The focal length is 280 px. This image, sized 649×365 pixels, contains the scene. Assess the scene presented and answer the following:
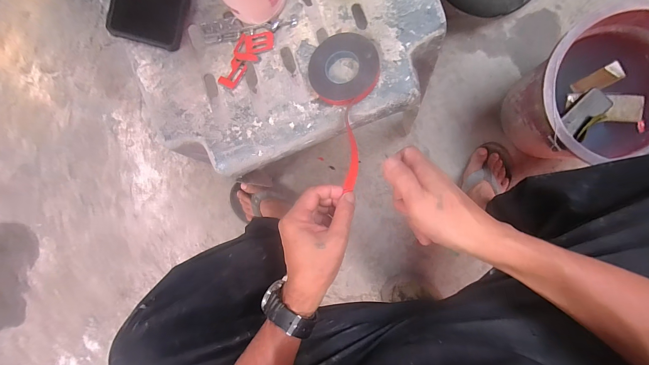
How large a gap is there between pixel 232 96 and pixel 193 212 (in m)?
0.519

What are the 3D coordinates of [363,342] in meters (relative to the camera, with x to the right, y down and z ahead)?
(0.052, 0.212, 0.367)

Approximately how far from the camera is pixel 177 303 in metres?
0.334

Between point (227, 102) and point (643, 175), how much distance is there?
456mm

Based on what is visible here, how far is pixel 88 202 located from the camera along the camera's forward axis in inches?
31.38

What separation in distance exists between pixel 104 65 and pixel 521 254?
1.037 metres

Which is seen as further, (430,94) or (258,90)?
(430,94)

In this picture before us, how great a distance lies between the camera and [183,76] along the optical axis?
1.150 ft

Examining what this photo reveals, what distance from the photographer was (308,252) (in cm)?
29.9

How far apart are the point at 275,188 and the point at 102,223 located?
0.517 meters

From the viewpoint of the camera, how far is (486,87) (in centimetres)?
66.7

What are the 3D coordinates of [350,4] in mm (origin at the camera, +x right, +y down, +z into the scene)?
(32, -218, 338)

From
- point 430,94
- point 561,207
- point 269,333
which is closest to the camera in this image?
point 269,333

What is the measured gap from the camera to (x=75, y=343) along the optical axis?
809 millimetres

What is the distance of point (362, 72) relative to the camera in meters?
0.314

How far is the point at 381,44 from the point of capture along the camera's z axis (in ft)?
1.053

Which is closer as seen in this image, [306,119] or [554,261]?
[554,261]

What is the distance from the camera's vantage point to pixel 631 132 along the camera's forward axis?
51.8cm

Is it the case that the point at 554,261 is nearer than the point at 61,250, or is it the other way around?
the point at 554,261

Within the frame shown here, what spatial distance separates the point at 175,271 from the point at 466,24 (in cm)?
80.6

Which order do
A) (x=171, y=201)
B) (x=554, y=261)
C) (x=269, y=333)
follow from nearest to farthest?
(x=554, y=261), (x=269, y=333), (x=171, y=201)

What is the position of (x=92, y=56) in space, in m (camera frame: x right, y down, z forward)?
(-0.651, -0.354, 0.776)

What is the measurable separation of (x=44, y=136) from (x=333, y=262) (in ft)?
3.191
